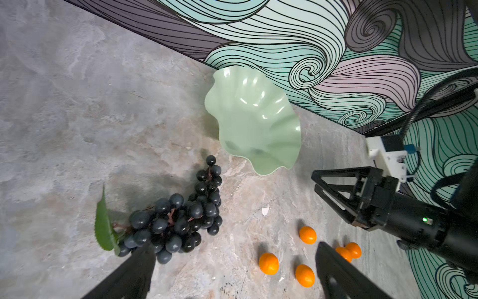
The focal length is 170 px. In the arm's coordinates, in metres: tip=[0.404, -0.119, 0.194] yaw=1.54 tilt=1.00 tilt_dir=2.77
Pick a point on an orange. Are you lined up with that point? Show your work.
Orange: at (304, 273)
Spot straight below the gripper: (182, 246)
Error right in the picture ≈ 0.232 m
Error up in the picture ≈ -0.046 m
Picture right, in the arm's axes = (cos(yaw), sin(yaw)) = (cos(1.54), sin(1.54)) = (0.031, 1.000)
Picture up, in the arm's axes = (-sin(yaw), cos(yaw)) = (-1.000, 0.031)
Move = error right * picture right + error up * picture up = 0.232 * (0.031, 1.000) + (-0.046) * (-1.000, 0.031) = (0.053, 0.231) m
Target = tip + move = (0.404, -0.119) + (0.053, 0.231) = (0.457, 0.112) m
Distance to move = sqrt(0.053^2 + 0.231^2) = 0.237 m
Lined up (within 0.02 m)? 0.237 >= 0.02, so no
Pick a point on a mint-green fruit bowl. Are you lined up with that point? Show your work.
Mint-green fruit bowl: at (249, 106)
Spot straight below the gripper: (182, 246)
Error right in the picture ≈ 0.143 m
Error up in the picture ≈ 0.292 m
Picture right, in the arm's axes = (cos(yaw), sin(yaw)) = (cos(1.54), sin(1.54)) = (0.031, 1.000)
Picture up, in the arm's axes = (-sin(yaw), cos(yaw)) = (-1.000, 0.031)
Move = error right * picture right + error up * picture up = 0.143 * (0.031, 1.000) + 0.292 * (-1.000, 0.031) = (-0.288, 0.152) m
Target = tip + move = (0.404, -0.119) + (-0.288, 0.152) = (0.116, 0.033) m
Distance to move = sqrt((-0.288)^2 + 0.152^2) = 0.326 m
Lined up (within 0.02 m)? 0.326 >= 0.02, so no
